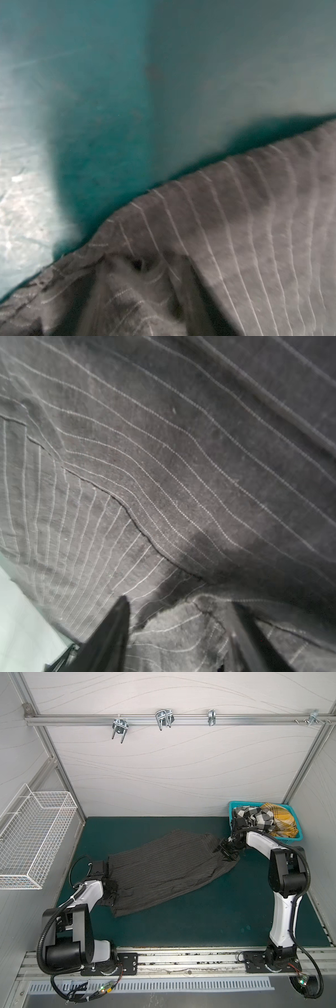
**Question:** Could you estimate how far the spot at 254,26 is from the camera?
A. 3.6 cm B. 7.8 cm
**Answer:** B

**Question:** please estimate depth for the spot at 294,254
A. 6.9 cm B. 12.6 cm C. 23.1 cm
**Answer:** B

**Question:** What distance is the pinstriped shirt at 254,232 from the camera at?
A. 23.3 cm B. 10.7 cm
**Answer:** B

**Question:** From this vantage point, how far off is the spot at 225,186?
A. 14.5 cm B. 4.0 cm C. 6.2 cm D. 9.5 cm
**Answer:** D

**Question:** Would the spot at 256,35 be farther from the viewpoint than the spot at 254,220?
A. Yes B. No
**Answer:** B

**Question:** Can you tell if the spot at 49,96 is closer to the camera than the spot at 297,38?
A. Yes B. No
**Answer:** A

**Question:** Distance from the pinstriped shirt at 254,232 to the spot at 254,26?
A. 4.2 cm B. 8.9 cm C. 18.7 cm D. 39.4 cm
**Answer:** B

